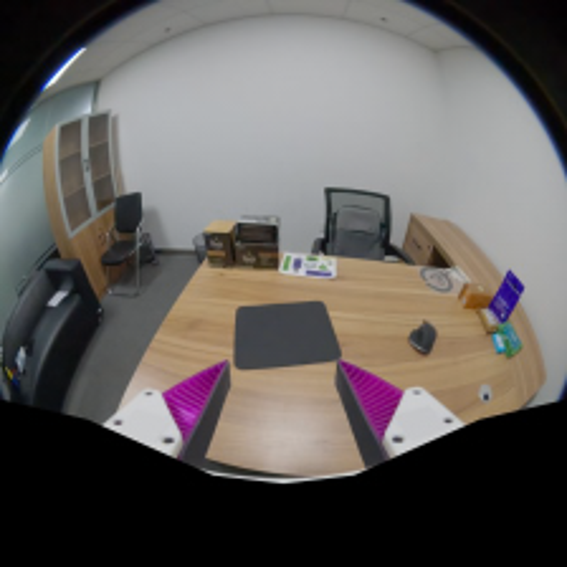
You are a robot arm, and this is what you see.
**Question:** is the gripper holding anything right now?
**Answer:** no, its jaws are open and there's nothing between them.

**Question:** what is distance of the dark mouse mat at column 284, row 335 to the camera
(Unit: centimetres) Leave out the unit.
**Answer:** 55.4

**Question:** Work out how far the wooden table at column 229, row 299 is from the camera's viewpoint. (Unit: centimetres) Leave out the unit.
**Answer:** 65.7

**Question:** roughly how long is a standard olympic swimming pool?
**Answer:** 50 metres

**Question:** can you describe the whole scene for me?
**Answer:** it's an office with plain light walls and a big wooden desk in the middle, seen through a fisheye lens with two magenta-padded gripper fingers in front. on the desk there's a dark mat, some boxes, a small dark device and a few colourful items on the right. around it are a mesh-backed chair, another dark chair, a glass-doored cabinet and a black sofa-like seat on the left.

